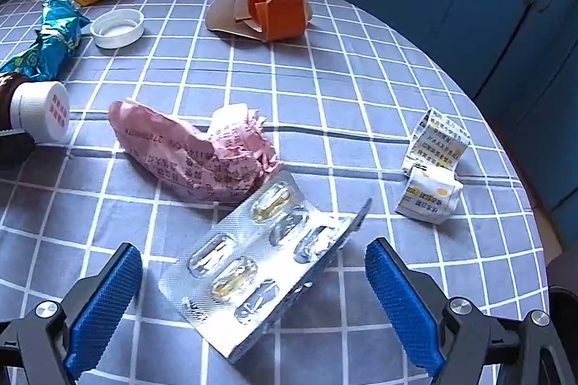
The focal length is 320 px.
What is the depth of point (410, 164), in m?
0.15
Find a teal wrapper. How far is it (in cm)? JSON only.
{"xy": [61, 23], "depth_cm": 17.2}
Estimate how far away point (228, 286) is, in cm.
11.5
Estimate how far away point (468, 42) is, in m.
0.62
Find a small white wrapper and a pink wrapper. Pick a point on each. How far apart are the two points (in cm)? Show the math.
Small white wrapper: pixel (431, 194), depth: about 13.0 cm
Pink wrapper: pixel (220, 164), depth: about 12.2 cm
Difference in the image plane: about 9.7 cm
Depth difference = 13.0 - 12.2 = 0.8 cm
Distance = sqrt(difference in the image plane^2 + depth difference^2) = sqrt(9.7^2 + 0.8^2) = 9.7 cm
